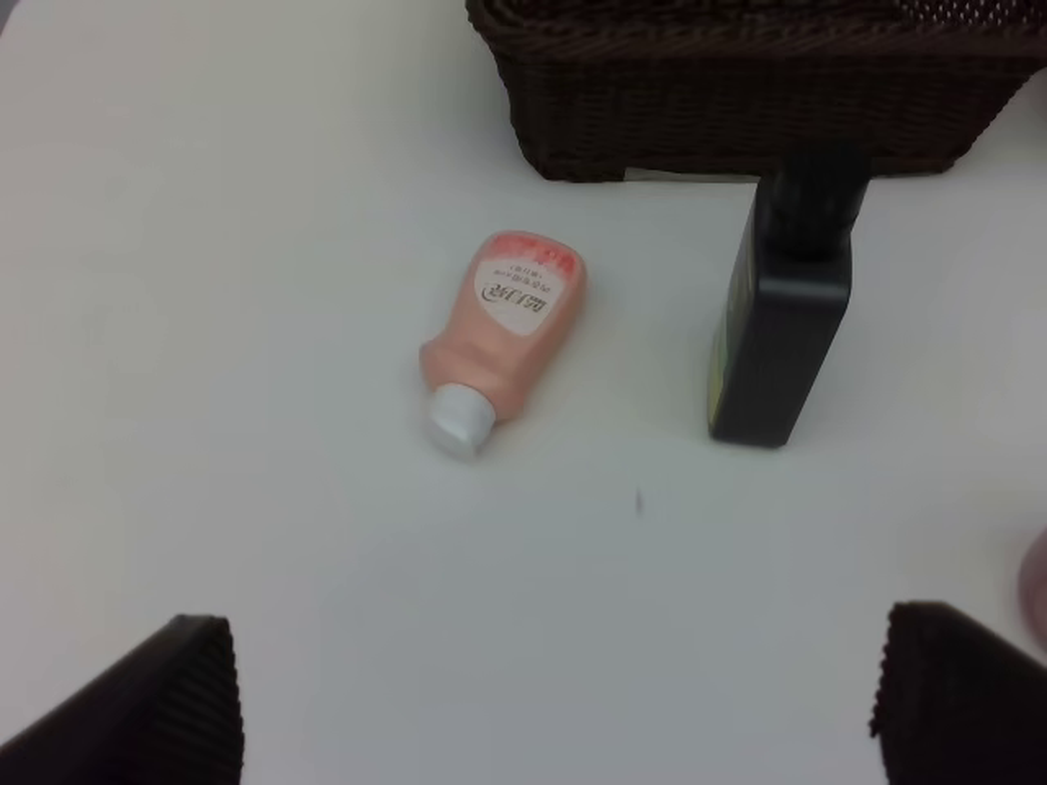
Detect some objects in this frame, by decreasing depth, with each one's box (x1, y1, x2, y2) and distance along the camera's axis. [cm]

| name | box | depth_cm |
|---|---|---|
| brown wicker basket | [466, 0, 1047, 182] | 46.7 |
| pink plastic bottle | [420, 232, 587, 458] | 44.1 |
| black bottle | [708, 142, 870, 446] | 34.8 |

